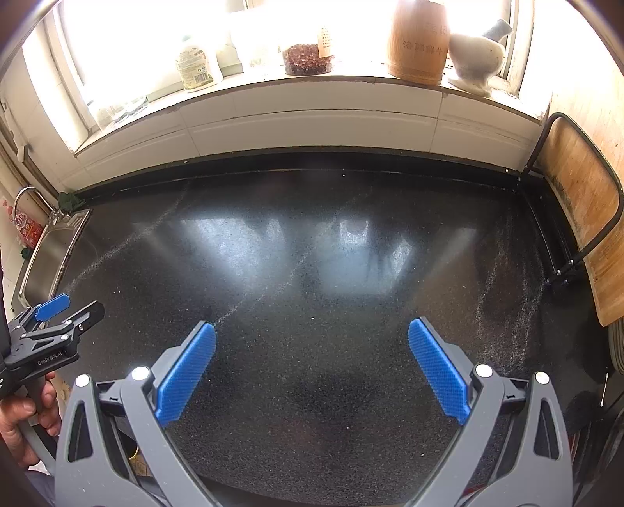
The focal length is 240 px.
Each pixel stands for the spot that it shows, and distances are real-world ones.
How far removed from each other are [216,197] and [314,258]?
226 mm

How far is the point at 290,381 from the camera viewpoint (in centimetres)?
24.5

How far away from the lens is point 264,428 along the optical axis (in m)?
0.22

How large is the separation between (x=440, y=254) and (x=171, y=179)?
55.0 cm

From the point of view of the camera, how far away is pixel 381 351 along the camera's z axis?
25.3 cm

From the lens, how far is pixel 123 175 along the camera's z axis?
45.3cm

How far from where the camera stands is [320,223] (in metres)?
0.35

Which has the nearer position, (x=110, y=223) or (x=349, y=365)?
(x=349, y=365)

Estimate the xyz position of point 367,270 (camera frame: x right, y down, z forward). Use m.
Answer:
(0.070, 0.017, 0.306)

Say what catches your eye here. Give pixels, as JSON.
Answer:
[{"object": "white mortar", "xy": [473, 58]}, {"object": "wooden canister", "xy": [419, 39]}, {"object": "black rack", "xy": [545, 220]}]

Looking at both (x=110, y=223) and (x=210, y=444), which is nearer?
(x=210, y=444)

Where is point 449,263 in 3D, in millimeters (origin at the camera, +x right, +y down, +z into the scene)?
(192, 9, 298)

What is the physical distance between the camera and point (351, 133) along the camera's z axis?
35.7 cm

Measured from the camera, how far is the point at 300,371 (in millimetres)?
251

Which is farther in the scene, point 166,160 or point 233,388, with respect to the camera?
point 166,160

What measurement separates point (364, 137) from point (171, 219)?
14.84 inches

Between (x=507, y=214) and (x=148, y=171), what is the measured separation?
2.493ft

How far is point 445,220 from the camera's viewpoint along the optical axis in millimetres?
334
